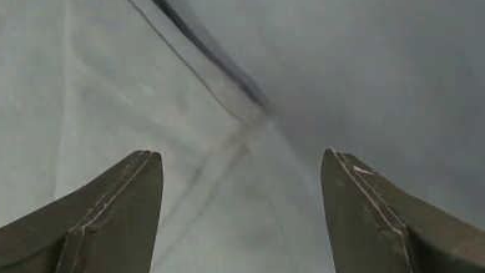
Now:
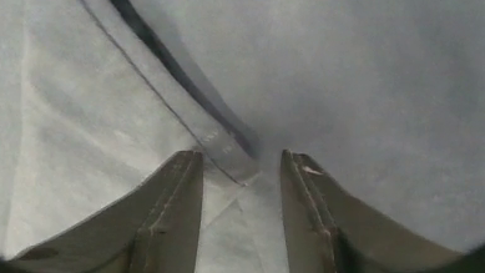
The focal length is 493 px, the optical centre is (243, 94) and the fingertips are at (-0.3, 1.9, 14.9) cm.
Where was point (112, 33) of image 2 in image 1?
out of view
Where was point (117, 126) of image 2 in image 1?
[141, 81]
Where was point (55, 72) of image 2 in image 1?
[90, 38]
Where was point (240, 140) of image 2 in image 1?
[244, 88]
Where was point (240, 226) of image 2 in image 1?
[250, 170]
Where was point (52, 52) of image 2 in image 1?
[87, 25]
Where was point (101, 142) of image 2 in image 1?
[129, 98]
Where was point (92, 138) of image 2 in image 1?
[122, 95]
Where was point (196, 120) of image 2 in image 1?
[205, 70]
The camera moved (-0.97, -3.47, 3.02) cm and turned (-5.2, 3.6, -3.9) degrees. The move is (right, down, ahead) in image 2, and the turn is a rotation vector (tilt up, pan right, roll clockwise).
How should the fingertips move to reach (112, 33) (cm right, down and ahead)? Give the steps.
Same point in image 1: out of view, so can't triangulate
Estimated depth ≈ 14.7 cm
Right of the camera = (x - centre x) * depth / focal length = (112 - 243) * 14.7 / 493 = -3.9 cm
Down from the camera = (y - centre y) * depth / focal length = (33 - 94) * 14.7 / 493 = -1.8 cm
From the fingertips = (right, down, depth) - fingertips = (-3.9, -1.8, 14.7) - (-0.3, 1.9, 14.9) = (-3.6, -3.7, -0.2) cm
Between the fingers? no
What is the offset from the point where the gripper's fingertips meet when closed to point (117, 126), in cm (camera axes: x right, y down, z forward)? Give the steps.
Same point in image 1: (141, 81)
Lens distortion: small
With the camera's turn undone = (141, 81) rotated by (5.2, -3.6, 3.9) degrees = (110, 27)
Disparity in y = 27 - 126 = -99 px
Pixels from centre = 27 - 94 = -67 px
Depth = (focal length * move down - pixels from centre * move ahead) / disparity = (493 * (-3.47) - (-67) * 3.02) / (-99) = (-1710.71 - (-202.34)) / (-99) = -1508.37 / (-99) = 15.2 cm
Right of the camera = (x - centre x) * depth / focal length = (117 - 243) * 15.2 / 493 = -3.9 cm
Down from the camera = (y - centre y) * depth / focal length = (126 - 94) * 15.2 / 493 = 1.0 cm
From the fingertips = (right, down, depth) - fingertips = (-3.9, 1.0, 15.2) - (-0.3, 1.9, 14.9) = (-3.6, -0.9, 0.3) cm
Between the fingers? maybe
